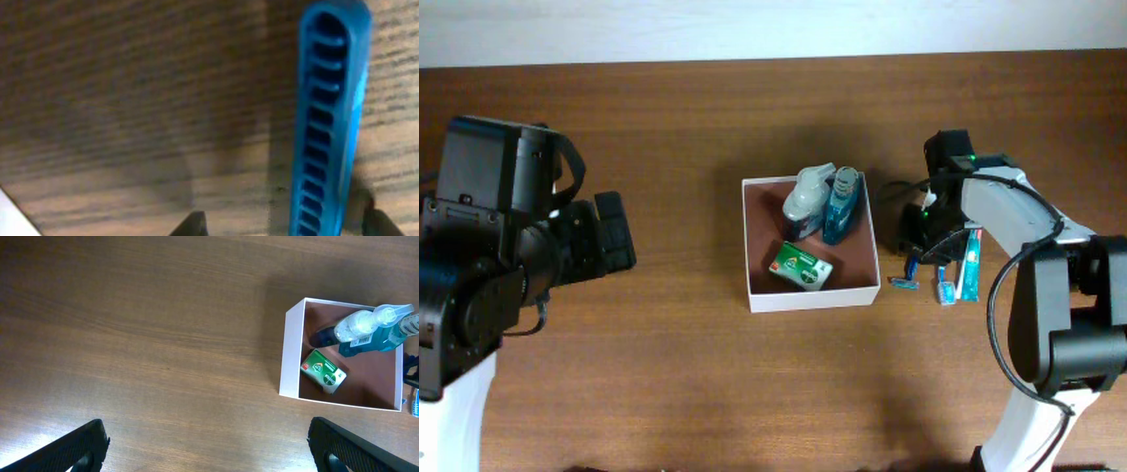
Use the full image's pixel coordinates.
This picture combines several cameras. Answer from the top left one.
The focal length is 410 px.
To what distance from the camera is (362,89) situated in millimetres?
71

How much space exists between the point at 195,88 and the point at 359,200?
0.155 feet

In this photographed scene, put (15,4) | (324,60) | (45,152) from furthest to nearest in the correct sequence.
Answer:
(45,152), (15,4), (324,60)

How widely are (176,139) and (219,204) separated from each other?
0.071 feet

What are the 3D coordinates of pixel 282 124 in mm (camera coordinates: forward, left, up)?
(88, -16, -1)

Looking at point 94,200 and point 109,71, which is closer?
point 109,71

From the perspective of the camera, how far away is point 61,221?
0.422 feet

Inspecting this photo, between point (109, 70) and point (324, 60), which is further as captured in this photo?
point (109, 70)

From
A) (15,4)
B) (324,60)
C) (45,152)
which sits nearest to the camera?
(324,60)

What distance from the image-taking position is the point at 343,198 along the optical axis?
0.087 metres

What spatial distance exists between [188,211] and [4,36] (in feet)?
0.199

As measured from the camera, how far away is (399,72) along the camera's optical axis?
2.94 inches

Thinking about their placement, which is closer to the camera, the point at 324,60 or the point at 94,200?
the point at 324,60

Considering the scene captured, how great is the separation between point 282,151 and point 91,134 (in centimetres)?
4.7

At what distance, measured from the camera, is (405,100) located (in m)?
0.077

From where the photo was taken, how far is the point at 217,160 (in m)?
0.100

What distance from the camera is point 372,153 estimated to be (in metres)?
0.086

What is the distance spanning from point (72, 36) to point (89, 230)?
0.062 meters

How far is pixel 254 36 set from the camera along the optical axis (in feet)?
0.260

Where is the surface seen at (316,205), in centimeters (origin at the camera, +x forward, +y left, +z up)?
(8.8, -2.3, -1.9)

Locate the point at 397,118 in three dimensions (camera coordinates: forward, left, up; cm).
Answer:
(8.0, -3.9, 0.0)

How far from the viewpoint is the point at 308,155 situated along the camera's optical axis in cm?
8.0
